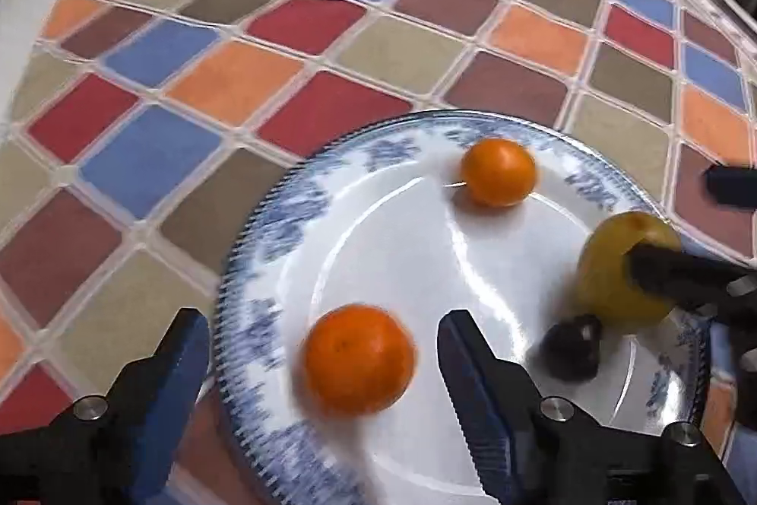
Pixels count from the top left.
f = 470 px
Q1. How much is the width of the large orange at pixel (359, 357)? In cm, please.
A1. 3.8 cm

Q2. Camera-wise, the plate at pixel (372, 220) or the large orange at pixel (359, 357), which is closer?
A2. the large orange

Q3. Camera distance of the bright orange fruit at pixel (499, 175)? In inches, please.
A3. 7.7 in

